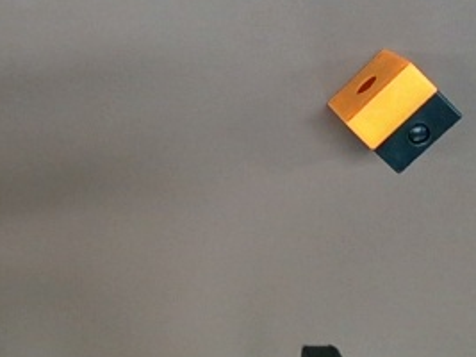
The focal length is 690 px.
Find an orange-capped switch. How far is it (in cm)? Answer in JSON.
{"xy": [393, 106], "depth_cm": 56.7}
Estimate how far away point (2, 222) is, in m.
0.684
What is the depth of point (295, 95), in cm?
64.2
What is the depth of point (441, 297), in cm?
68.8
